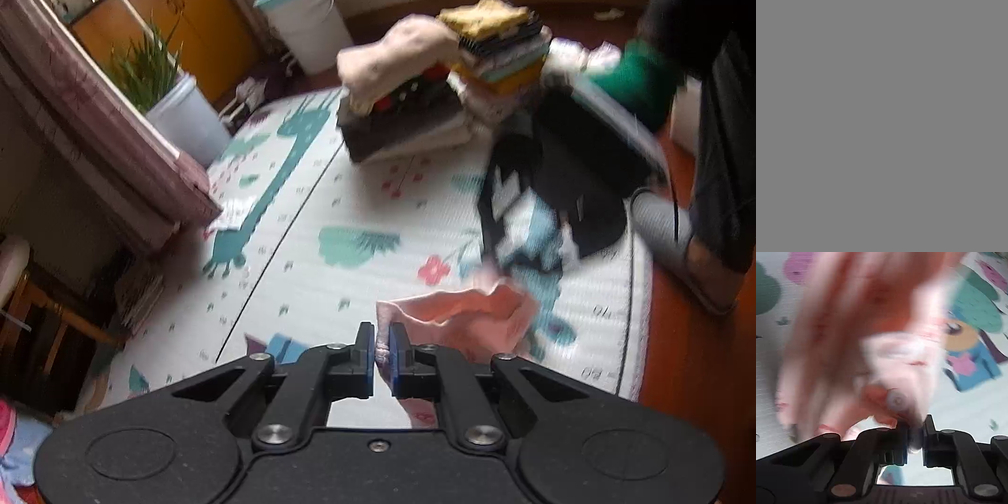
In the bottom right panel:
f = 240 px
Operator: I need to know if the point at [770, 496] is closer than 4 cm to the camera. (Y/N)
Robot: N.
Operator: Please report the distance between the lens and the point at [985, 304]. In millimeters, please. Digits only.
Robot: 706
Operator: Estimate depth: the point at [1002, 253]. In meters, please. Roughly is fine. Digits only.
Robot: 1.08
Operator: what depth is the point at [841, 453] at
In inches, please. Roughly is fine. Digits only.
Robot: 3
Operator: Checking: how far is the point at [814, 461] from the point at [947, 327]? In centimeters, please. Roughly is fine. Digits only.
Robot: 56
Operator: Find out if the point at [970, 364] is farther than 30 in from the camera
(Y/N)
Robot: N.
